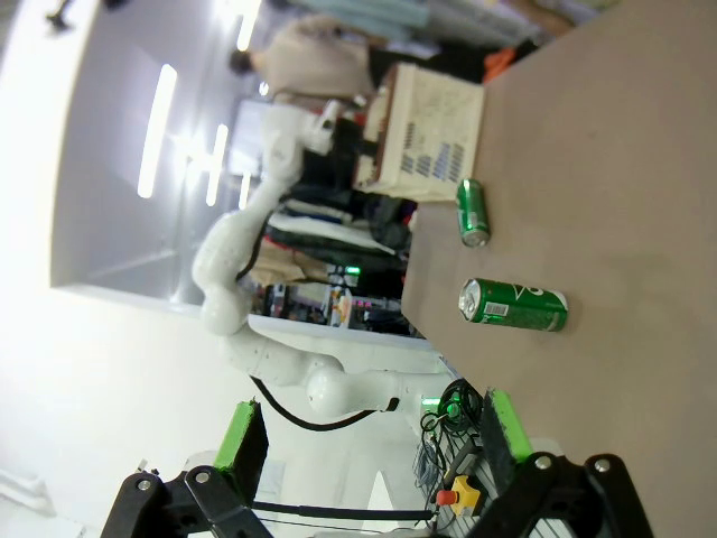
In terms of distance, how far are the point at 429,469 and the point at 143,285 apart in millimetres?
2921

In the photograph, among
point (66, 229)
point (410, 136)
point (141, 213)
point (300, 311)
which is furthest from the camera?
point (300, 311)

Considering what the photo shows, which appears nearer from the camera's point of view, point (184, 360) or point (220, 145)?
point (184, 360)

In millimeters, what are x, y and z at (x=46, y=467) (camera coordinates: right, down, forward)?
(-1853, 1108, 1662)

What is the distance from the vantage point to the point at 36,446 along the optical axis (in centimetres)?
164.8

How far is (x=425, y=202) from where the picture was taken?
1125 millimetres

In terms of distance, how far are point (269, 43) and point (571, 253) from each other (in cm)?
246.6

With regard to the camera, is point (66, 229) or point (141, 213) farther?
point (141, 213)

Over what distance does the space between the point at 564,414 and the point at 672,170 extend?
294 millimetres

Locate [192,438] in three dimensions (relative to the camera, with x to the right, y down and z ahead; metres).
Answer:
(-0.853, 0.798, 1.794)

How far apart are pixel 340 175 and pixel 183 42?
213.6 centimetres

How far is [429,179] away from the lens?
2.633 ft

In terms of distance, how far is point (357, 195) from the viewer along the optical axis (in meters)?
2.071

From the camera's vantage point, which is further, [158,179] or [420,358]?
[158,179]

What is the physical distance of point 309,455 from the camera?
175.2cm

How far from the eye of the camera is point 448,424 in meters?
0.920

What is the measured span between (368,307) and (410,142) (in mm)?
2667

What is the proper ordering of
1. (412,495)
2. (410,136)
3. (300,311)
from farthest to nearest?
(300,311), (412,495), (410,136)

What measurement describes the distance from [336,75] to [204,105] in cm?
188.7

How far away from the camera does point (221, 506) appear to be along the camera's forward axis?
0.085 meters

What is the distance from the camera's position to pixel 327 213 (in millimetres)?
2101

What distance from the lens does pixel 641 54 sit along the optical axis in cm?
33.5

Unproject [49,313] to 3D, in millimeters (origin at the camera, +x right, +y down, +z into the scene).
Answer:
(-1613, 180, 1648)
